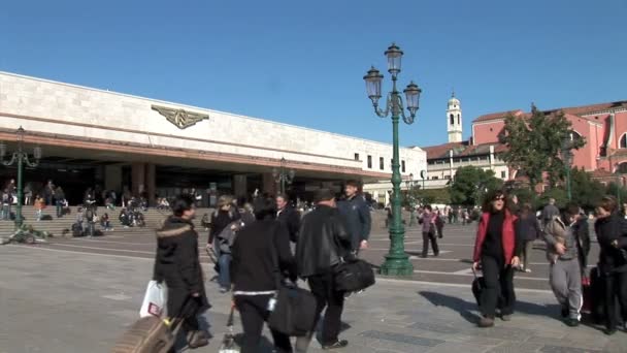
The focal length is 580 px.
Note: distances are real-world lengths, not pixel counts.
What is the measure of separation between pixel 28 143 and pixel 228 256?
2690 cm

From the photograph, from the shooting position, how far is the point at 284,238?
183 inches

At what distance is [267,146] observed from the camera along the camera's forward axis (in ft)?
169

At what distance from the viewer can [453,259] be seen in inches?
615

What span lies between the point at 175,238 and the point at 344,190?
12.2ft

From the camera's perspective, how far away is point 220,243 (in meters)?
9.82

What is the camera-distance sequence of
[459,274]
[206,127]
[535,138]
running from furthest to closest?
[535,138] → [206,127] → [459,274]

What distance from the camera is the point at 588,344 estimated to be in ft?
19.6

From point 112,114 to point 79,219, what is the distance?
14025 mm

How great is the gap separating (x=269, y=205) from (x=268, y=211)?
0.07 m

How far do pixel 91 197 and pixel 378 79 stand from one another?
2304cm

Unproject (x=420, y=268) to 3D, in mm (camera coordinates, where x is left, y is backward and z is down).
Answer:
(-2459, -13430, 2127)

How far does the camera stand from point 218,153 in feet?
143

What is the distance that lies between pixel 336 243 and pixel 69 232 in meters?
25.1

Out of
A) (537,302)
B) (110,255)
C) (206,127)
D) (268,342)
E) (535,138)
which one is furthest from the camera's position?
(535,138)

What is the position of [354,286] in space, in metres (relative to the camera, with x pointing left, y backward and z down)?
(-0.38, -5.45, 1.03)

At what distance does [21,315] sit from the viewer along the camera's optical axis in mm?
7332

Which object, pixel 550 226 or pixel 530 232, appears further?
pixel 530 232

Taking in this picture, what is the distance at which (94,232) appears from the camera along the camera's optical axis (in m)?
27.5

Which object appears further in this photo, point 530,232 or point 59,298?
point 530,232

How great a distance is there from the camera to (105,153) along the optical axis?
3678 cm

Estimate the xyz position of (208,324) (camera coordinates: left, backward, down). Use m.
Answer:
(1.27, -7.05, 1.79)

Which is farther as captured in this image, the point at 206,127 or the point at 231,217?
the point at 206,127
